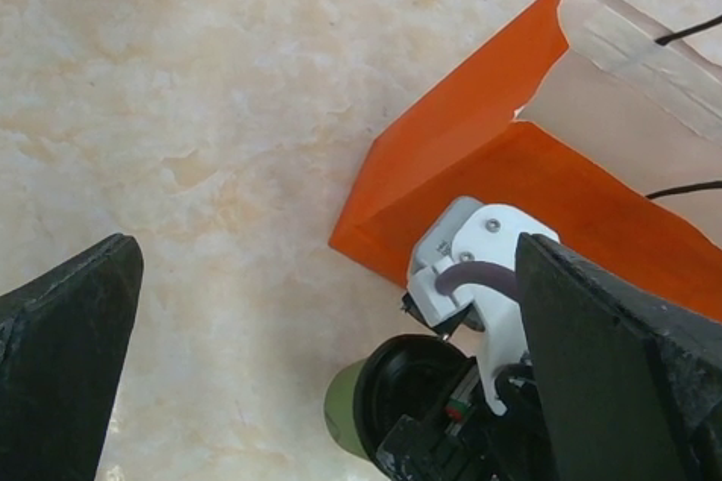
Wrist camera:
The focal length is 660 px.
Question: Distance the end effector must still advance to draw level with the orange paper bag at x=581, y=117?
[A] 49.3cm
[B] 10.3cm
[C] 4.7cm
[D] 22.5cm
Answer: [D] 22.5cm

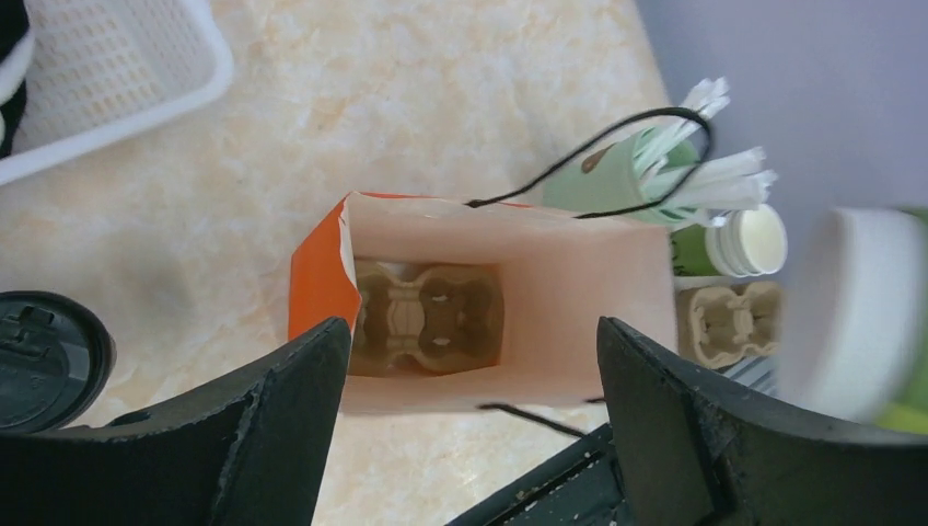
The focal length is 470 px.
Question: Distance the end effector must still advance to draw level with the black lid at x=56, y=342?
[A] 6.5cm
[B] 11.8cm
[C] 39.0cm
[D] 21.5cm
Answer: [A] 6.5cm

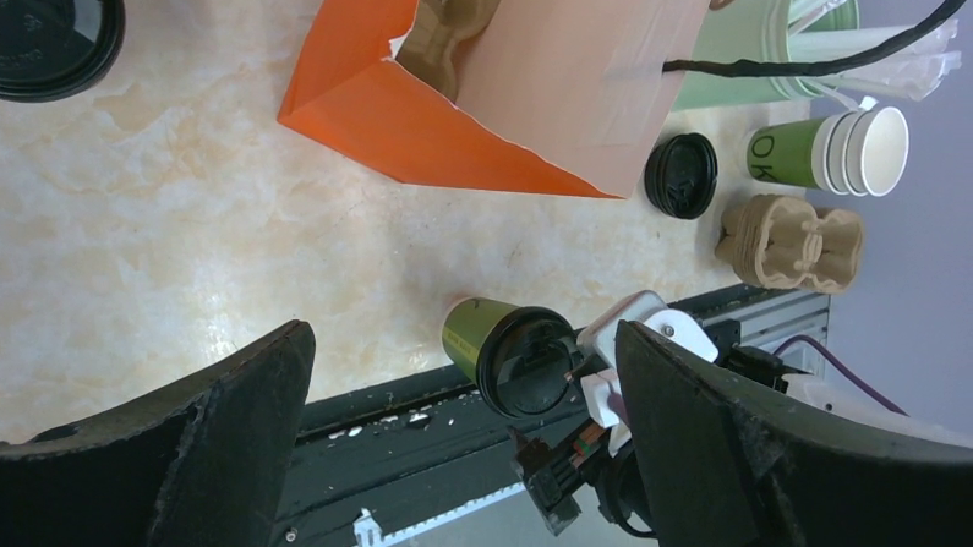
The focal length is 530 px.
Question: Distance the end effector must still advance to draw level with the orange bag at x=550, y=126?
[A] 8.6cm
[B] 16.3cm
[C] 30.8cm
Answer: [B] 16.3cm

